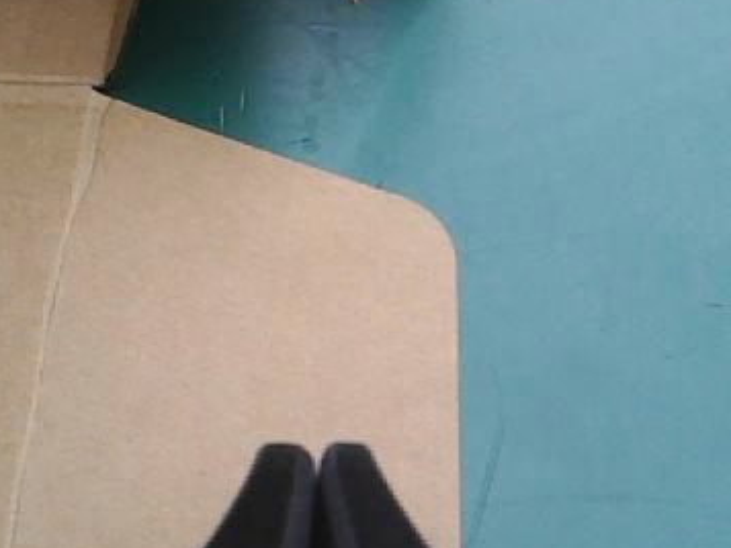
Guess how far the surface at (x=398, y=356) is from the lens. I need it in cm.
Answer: around 24.0 centimetres
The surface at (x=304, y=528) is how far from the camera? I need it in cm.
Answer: around 9.7 centimetres
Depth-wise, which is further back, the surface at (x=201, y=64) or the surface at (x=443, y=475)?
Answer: the surface at (x=201, y=64)
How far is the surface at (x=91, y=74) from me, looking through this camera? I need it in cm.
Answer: around 26.9 centimetres
